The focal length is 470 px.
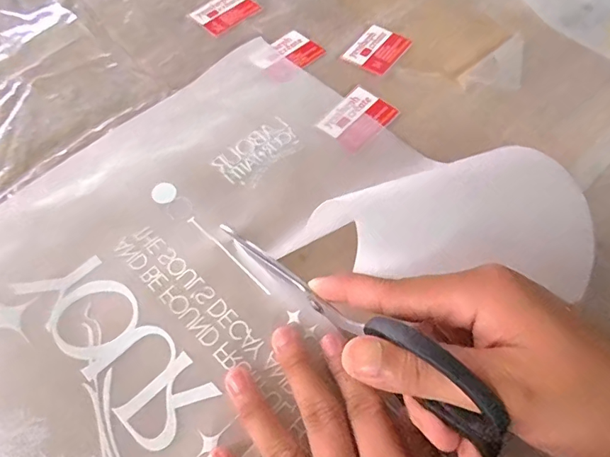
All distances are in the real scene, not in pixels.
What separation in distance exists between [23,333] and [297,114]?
0.716ft

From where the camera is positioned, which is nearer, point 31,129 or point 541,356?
point 541,356

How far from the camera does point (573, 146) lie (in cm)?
32.0

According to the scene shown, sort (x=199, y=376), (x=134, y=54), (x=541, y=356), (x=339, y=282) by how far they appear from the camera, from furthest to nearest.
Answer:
1. (x=134, y=54)
2. (x=199, y=376)
3. (x=339, y=282)
4. (x=541, y=356)

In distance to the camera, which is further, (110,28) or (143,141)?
(110,28)

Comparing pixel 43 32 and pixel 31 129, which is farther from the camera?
pixel 43 32

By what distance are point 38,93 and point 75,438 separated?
248 mm

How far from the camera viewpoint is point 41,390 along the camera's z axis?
0.779ft

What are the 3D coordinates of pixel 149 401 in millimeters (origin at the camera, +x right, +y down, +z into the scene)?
(-80, 89, 241)

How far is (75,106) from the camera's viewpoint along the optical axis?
1.114 feet

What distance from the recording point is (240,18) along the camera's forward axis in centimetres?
39.5

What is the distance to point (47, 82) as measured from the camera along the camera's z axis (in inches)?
13.85

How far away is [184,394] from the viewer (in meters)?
0.24

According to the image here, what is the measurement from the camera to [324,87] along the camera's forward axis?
35.3 cm

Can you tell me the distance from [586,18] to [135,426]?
0.46 meters

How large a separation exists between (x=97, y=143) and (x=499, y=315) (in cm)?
27.6

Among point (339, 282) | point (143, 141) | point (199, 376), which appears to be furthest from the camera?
point (143, 141)

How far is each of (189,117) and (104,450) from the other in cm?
21.3

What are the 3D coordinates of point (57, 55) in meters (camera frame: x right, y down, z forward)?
(-0.193, -0.135, 0.365)

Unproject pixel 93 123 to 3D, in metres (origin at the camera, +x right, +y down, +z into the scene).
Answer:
(-0.151, -0.075, 0.333)

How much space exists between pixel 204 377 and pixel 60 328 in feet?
0.28

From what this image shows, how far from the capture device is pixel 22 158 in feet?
1.03

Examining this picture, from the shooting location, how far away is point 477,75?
360 mm
